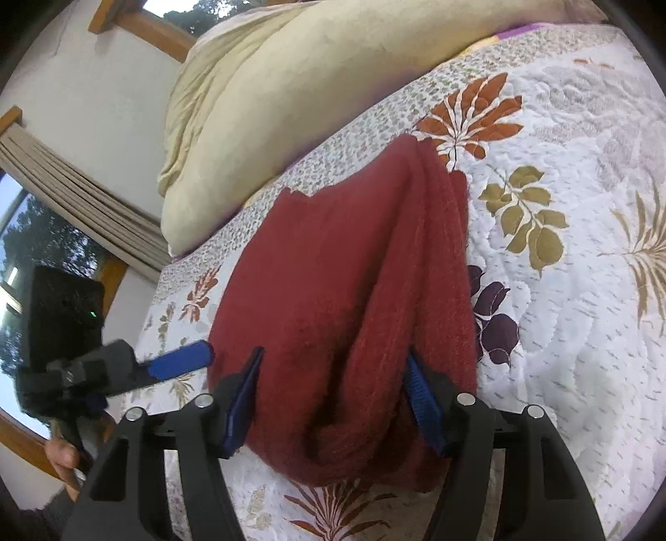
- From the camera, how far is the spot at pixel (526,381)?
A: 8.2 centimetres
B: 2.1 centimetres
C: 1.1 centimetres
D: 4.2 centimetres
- A
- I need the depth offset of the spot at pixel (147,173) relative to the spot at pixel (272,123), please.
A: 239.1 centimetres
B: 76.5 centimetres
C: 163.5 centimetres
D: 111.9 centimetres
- B
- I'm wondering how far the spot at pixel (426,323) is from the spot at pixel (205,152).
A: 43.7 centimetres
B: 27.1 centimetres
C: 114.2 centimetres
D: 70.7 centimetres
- D
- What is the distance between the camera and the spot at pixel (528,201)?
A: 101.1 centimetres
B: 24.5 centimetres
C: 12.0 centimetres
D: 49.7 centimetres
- C
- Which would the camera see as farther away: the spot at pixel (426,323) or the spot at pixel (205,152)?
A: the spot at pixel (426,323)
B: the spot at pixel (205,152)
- B
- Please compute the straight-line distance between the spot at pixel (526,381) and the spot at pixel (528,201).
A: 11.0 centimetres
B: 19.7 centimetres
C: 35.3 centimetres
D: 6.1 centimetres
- A
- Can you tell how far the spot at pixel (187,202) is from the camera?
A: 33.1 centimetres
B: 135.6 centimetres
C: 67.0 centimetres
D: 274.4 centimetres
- C
